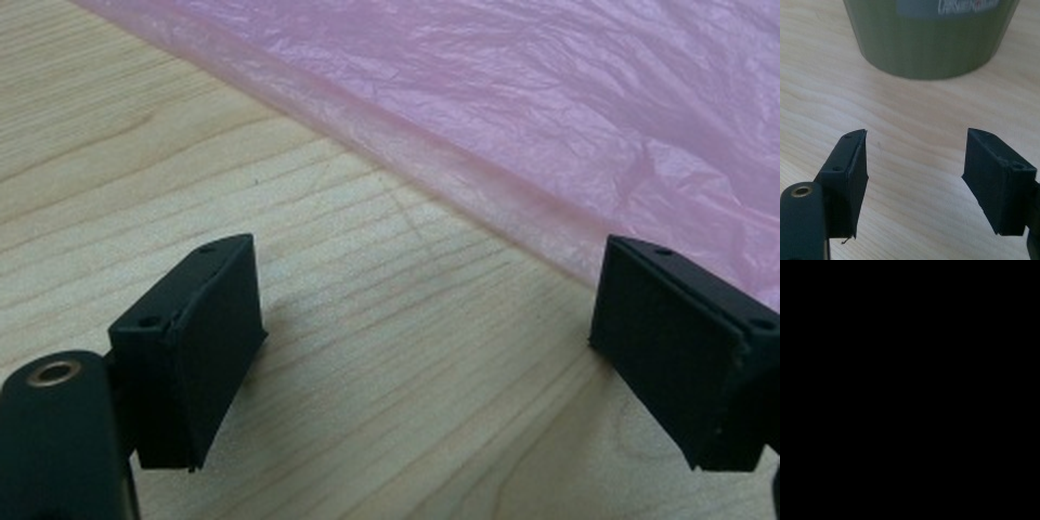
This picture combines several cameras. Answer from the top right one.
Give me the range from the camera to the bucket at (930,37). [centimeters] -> 19.0 cm
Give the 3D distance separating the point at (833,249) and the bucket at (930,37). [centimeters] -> 17.0 cm
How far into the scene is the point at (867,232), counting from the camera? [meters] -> 0.155 m
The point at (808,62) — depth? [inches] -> 10.0 in
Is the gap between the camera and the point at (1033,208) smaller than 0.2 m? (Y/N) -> Y
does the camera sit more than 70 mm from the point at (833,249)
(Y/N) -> Y
